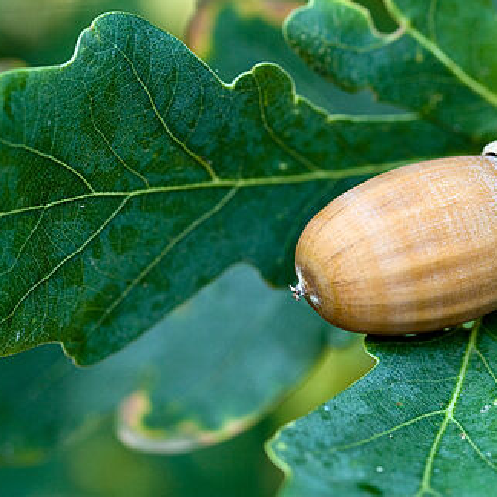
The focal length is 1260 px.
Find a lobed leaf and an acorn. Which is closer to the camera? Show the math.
Lobed leaf: pixel (264, 42), depth ≈ 16.1 cm
Acorn: pixel (442, 240), depth ≈ 11.3 cm
Depths: 11.3 < 16.1
Answer: acorn
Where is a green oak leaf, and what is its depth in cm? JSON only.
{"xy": [223, 364], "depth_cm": 16.6}
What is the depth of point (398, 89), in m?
0.13
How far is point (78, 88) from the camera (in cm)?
11.3
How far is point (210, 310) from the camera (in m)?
0.17
